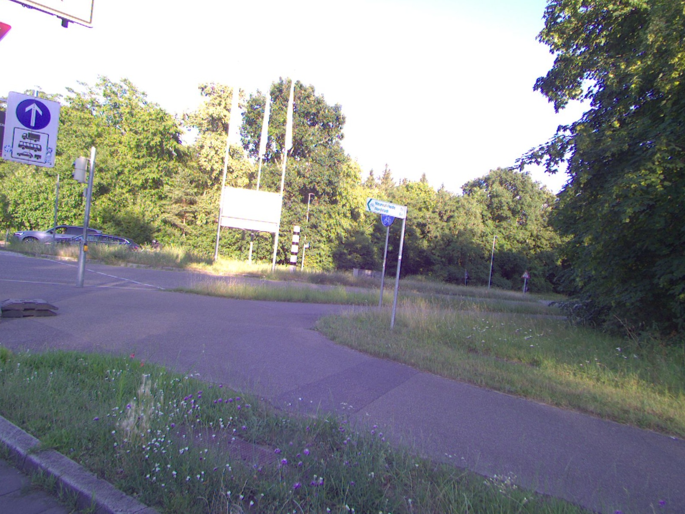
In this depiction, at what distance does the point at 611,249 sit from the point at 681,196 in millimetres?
2032

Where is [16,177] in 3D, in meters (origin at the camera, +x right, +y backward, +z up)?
(-30.55, -38.63, 7.13)

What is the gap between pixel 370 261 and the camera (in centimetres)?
5359

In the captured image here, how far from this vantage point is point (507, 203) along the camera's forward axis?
7269 centimetres

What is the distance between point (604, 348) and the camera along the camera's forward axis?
899 centimetres

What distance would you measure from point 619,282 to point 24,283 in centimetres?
1470

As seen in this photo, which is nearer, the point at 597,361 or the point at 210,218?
the point at 597,361

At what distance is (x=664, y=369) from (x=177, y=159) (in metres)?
51.5

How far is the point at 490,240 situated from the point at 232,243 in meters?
43.9

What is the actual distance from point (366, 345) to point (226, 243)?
130 feet

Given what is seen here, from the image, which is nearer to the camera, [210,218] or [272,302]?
[272,302]

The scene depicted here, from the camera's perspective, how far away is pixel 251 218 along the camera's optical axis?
77.2 feet

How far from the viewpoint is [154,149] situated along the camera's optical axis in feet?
158

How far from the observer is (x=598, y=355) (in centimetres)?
818

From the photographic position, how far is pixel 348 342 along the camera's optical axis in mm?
7273

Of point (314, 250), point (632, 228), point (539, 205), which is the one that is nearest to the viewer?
point (632, 228)

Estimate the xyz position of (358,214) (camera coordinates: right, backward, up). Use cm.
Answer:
(217, -5871, 559)

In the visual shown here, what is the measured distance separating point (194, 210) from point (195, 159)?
9.91m

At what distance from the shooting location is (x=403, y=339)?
7999 millimetres

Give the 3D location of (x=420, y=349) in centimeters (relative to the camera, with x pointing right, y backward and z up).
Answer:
(134, -730, -154)

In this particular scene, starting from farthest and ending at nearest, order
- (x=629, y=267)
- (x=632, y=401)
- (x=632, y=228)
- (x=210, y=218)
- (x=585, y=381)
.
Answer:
1. (x=210, y=218)
2. (x=629, y=267)
3. (x=632, y=228)
4. (x=585, y=381)
5. (x=632, y=401)

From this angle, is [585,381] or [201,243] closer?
[585,381]

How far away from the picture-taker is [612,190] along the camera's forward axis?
28.0 ft
